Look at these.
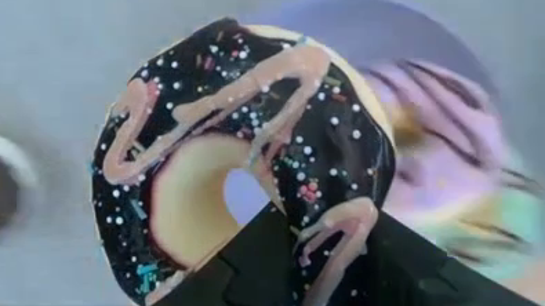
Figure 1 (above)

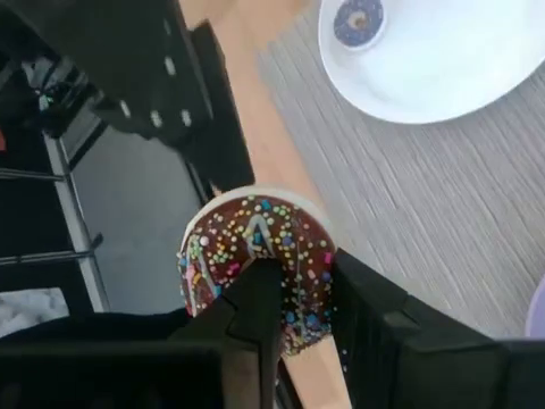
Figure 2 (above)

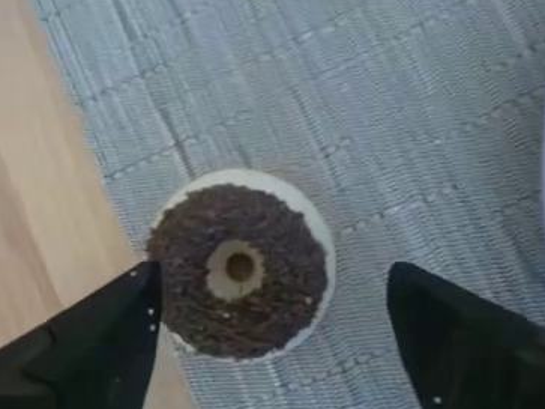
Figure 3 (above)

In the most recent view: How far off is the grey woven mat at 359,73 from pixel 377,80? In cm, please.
0.5

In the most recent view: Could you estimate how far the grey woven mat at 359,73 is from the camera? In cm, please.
14.1

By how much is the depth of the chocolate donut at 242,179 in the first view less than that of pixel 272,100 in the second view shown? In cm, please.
30.3

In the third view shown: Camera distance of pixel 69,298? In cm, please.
14.3

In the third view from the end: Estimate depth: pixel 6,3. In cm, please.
19.7

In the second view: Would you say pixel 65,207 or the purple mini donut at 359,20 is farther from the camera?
pixel 65,207

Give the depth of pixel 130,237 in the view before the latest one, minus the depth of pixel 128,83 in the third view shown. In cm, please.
178.8

